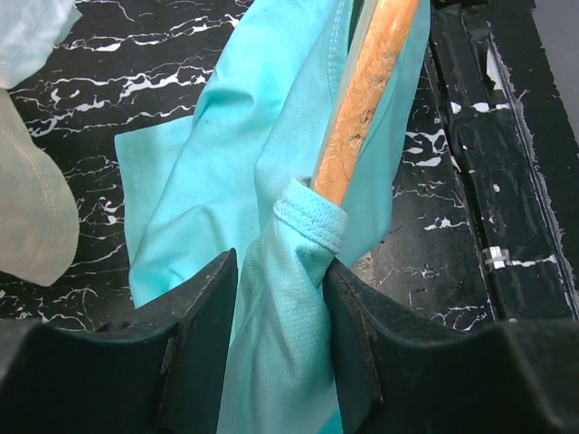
[request] Camera-to-point at (86, 28) range in centimetres? Leave out the unit.
[reply] 38.9
[request] Compared to the point at (242, 396), how much farther from the lens is the point at (484, 193) in centimetres? Leave out the unit.
[reply] 22.6
[request] Let me know the depth of the point at (543, 17). Answer in centimetres. Leave out the unit.
[reply] 39.8
[request] What depth would a depth sensor at the camera report for the point at (468, 39) in centimetres? Leave out the unit.
[reply] 39.2
[request] Would you say the point at (250, 148) or the point at (277, 376) is farther from the camera?
[reply] point at (250, 148)
[request] Measure the straight-line distance from the point at (543, 17) to the point at (484, 193). Answer in centimetres. Leave out the unit.
[reply] 22.9
